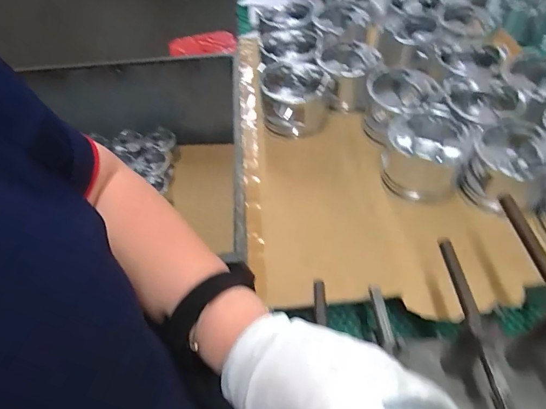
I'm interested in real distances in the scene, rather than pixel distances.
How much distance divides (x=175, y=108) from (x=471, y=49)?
0.940m

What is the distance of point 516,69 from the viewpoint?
61.9 cm

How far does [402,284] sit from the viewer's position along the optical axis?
0.447m

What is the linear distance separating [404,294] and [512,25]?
914 millimetres

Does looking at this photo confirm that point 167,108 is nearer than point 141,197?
No

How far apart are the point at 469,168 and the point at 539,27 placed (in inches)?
29.47

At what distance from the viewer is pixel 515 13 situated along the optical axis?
0.953 m

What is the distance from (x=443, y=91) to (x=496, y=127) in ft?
0.292

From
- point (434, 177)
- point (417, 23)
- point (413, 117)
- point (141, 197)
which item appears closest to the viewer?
point (141, 197)

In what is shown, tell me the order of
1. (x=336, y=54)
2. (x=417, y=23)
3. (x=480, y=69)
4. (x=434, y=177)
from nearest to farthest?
(x=434, y=177) → (x=480, y=69) → (x=336, y=54) → (x=417, y=23)

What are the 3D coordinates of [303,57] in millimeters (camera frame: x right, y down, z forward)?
(50, -246, 661)

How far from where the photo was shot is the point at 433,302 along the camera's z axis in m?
0.428

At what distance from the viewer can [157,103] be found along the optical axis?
1.340 m

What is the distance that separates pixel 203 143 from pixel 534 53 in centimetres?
101.9

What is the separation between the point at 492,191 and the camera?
0.483 metres

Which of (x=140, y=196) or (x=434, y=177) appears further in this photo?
(x=434, y=177)

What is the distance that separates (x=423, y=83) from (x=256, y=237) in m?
0.350

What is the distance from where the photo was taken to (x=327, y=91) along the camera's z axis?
25.64 inches

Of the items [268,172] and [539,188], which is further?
[268,172]

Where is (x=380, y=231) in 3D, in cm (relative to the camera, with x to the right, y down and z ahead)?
(14.3, 3.6, 52.2)

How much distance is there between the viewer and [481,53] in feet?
2.146

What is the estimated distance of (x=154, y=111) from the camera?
1359 mm

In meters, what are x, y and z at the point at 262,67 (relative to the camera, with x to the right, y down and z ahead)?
(-0.016, -0.215, 0.623)
